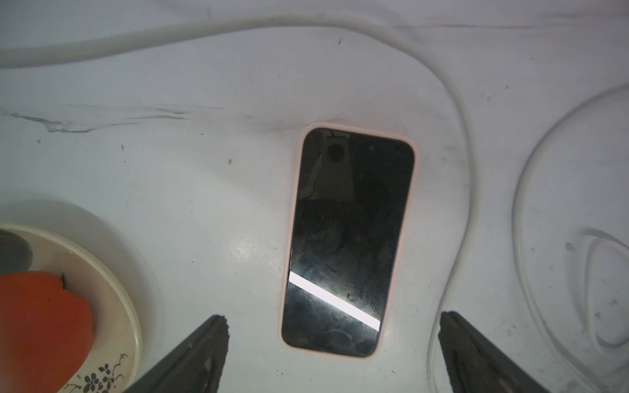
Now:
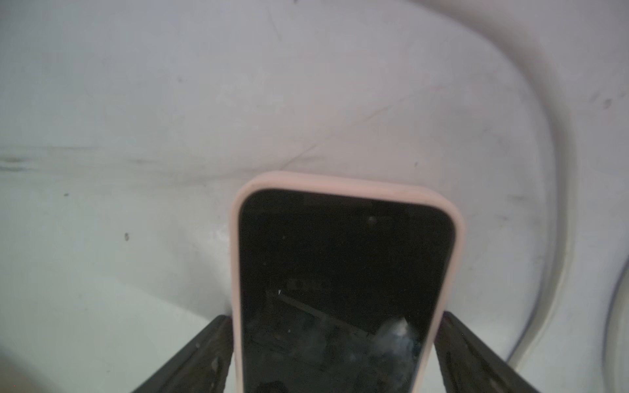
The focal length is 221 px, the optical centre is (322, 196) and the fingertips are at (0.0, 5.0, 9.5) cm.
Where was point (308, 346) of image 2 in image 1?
[333, 228]
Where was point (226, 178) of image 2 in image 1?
[293, 129]
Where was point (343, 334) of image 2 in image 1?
[354, 222]
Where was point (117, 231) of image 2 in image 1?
[226, 157]
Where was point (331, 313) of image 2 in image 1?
[346, 207]
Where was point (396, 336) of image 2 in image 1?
[384, 224]
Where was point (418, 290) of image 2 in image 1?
[396, 193]
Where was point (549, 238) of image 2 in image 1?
[470, 172]
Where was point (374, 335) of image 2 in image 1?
[372, 223]
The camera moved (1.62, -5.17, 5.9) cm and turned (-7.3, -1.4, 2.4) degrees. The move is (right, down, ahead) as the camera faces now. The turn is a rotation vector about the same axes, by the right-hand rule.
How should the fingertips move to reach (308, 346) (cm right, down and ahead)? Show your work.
In image 1: (333, 228)
Lens distortion: small
With the camera's turn undone = (333, 228) rotated by (7.3, 1.4, -2.4) degrees = (339, 199)
Parallax in y = 199 − 346 = -147 px
Pixels from centre = 199 − 196 = 3 px
Depth = (focal length × move down − pixels from centre × move ahead) / parallax = (221 × (-5.17) − 3 × 5.9) / (-147) = (-1142.57 − 17.7) / (-147) = -1160.27 / (-147) = 7.9 cm
Right of the camera ≈ -0.5 cm
Down from the camera ≈ 5.0 cm
From the fingertips = (right, down, depth) − fingertips = (-0.5, 5.0, 7.9) − (0.0, 5.0, 9.5) = (-0.5, 0.0, -1.6) cm
Between the fingers? yes
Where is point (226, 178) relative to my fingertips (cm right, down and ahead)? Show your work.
In image 1: (293, 129)
Lens distortion: small, but non-square pixels can throw off triangulation
Estimated depth ≈ 7.6 cm
Right of the camera = (x − centre x) × depth / focal length = (226 − 322) × 7.6 / 221 = -3.3 cm
Down from the camera = (y − centre y) × depth / focal length = (178 − 196) × 7.6 / 221 = -0.6 cm
From the fingertips = (right, down, depth) − fingertips = (-3.3, -0.6, 7.6) − (0.0, 5.0, 9.5) = (-3.3, -5.6, -1.9) cm
Between the fingers? no
